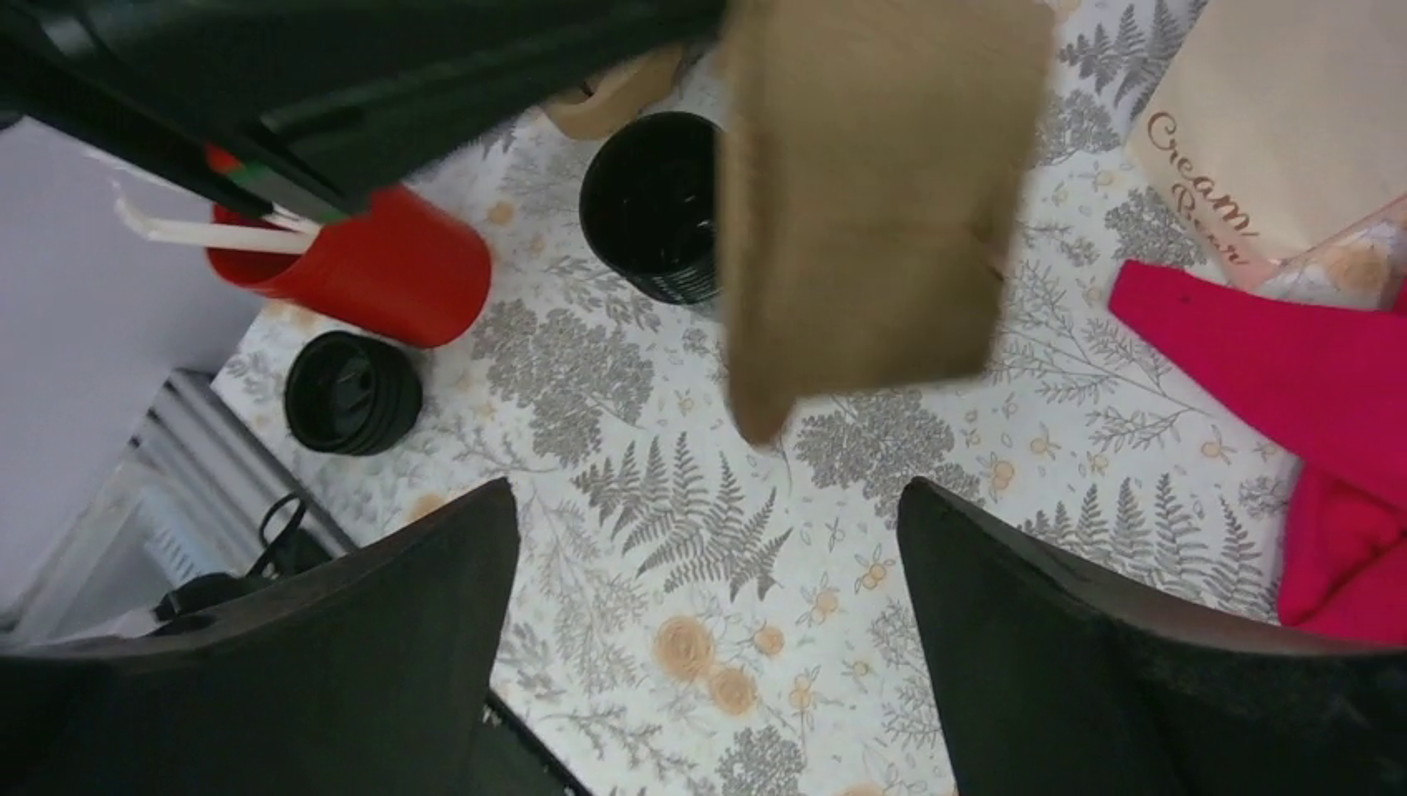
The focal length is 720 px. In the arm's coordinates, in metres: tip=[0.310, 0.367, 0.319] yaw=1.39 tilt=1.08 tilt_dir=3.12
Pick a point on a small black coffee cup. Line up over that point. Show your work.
Small black coffee cup: pixel (647, 183)
Going straight down, the gripper lands at: (858, 525)
Offset right in the image ≈ -0.093 m
Offset up in the image ≈ 0.183 m
Image right, in the arm's axes = (cos(yaw), sin(yaw)) = (cos(1.39), sin(1.39)) = (0.180, 0.984)
Image up, in the arm's axes = (-sin(yaw), cos(yaw)) = (-0.984, 0.180)
Move = offset right × image right + offset up × image up = -0.093 × (0.180, 0.984) + 0.183 × (-0.984, 0.180) = (-0.197, -0.059) m
Goal = tip + move = (0.310, 0.367) + (-0.197, -0.059) = (0.113, 0.308) m
Distance to move = √((-0.197)² + (-0.059)²) = 0.206 m
Lined up before moving (within 0.02 m)? 0.206 ≥ 0.02, so no
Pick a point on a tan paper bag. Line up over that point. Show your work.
Tan paper bag: pixel (1268, 150)
Going straight down, the gripper lands at: (858, 525)
Offset right in the image ≈ 0.197 m
Offset up in the image ≈ 0.160 m
Image right, in the arm's axes = (cos(yaw), sin(yaw)) = (cos(1.39), sin(1.39)) = (0.180, 0.984)
Image up, in the arm's axes = (-sin(yaw), cos(yaw)) = (-0.984, 0.180)
Move = offset right × image right + offset up × image up = 0.197 × (0.180, 0.984) + 0.160 × (-0.984, 0.180) = (-0.122, 0.223) m
Goal = tip + move = (0.310, 0.367) + (-0.122, 0.223) = (0.188, 0.590) m
Distance to move = √((-0.122)² + 0.223²) = 0.254 m
Lined up before moving (within 0.02 m)? 0.254 ≥ 0.02, so no
